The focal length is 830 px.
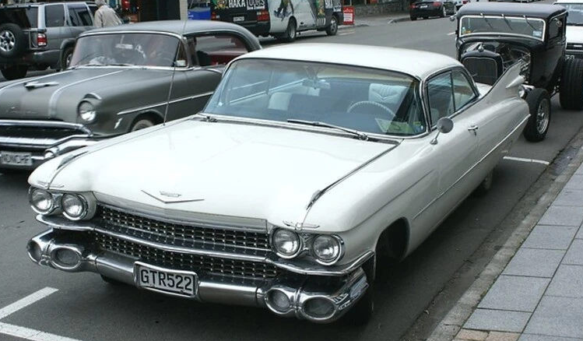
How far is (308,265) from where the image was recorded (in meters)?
4.45

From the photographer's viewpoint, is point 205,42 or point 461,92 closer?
point 461,92

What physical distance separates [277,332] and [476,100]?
11.0 feet

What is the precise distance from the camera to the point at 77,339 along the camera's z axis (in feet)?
16.3

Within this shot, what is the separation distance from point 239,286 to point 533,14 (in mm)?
8831

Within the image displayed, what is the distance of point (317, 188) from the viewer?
4.70m

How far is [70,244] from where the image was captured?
16.7ft

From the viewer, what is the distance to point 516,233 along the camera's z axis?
696cm

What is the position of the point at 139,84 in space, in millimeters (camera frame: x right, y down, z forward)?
(-1620, -918, 8842)

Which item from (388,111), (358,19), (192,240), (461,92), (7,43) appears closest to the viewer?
(192,240)

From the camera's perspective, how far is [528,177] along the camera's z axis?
907 centimetres

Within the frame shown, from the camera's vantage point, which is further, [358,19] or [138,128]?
[358,19]

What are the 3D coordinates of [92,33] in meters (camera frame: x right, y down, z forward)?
(-2.39, -1.64, 9.92)

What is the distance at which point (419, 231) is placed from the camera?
220 inches

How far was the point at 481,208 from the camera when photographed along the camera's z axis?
7908mm

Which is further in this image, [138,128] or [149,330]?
[138,128]

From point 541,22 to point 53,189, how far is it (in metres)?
8.78

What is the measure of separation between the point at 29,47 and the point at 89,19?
6.62 feet

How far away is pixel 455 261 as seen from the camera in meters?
6.50

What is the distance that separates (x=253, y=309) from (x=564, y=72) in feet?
28.3

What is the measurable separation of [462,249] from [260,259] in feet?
8.98

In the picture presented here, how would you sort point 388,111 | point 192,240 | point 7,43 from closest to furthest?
point 192,240, point 388,111, point 7,43

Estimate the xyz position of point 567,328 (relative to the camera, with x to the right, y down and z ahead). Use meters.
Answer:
(1.63, 0.93, 4.89)
